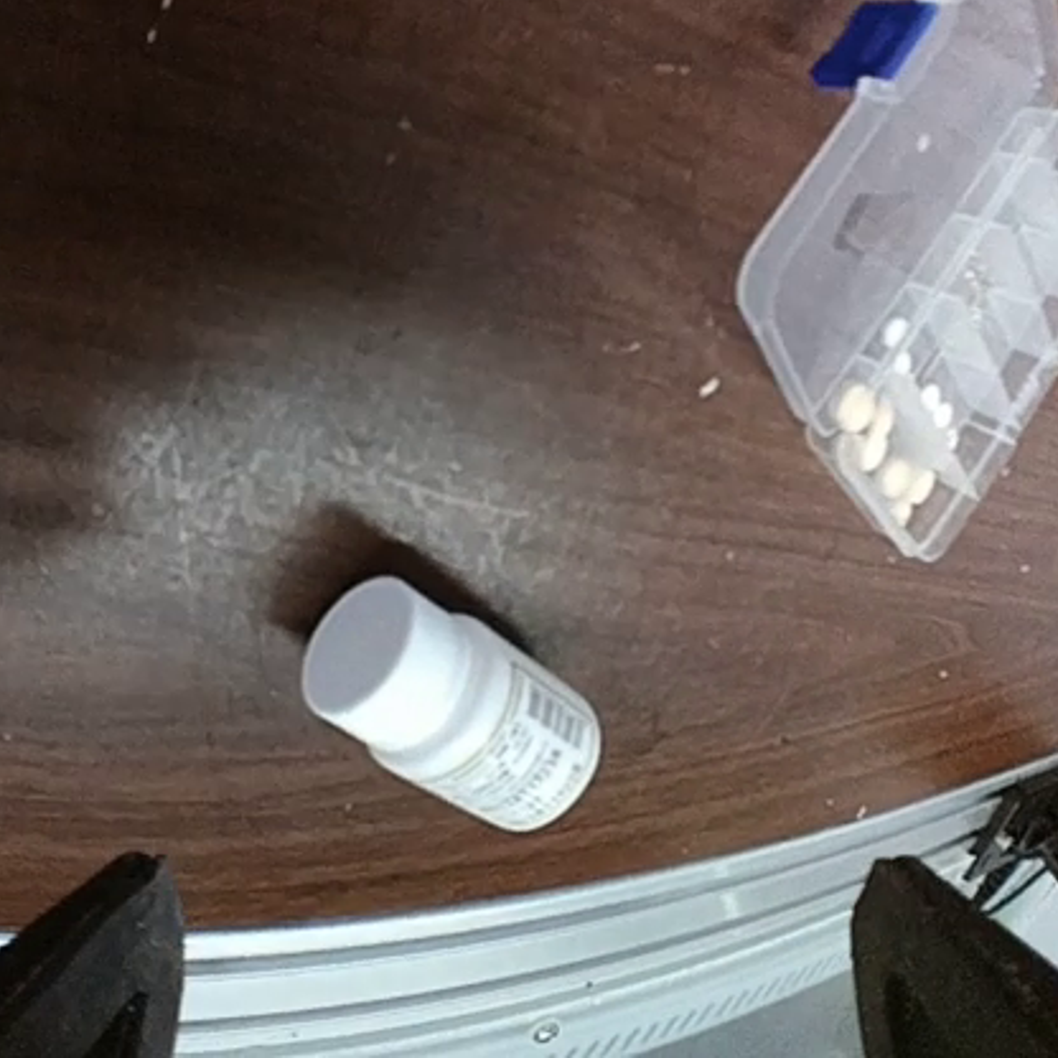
What's the grasp width for the bottle at (451, 708)?
(A) 3.2cm
(B) 1.5cm
A

Please estimate how far the bottle at (451, 708) lies from the blue latch at (881, 34).
(A) 15.4cm
(B) 30.6cm
(C) 7.7cm
A

Depth to the blue latch, please.
(A) 14.5cm
(B) 23.1cm
(C) 36.8cm
A

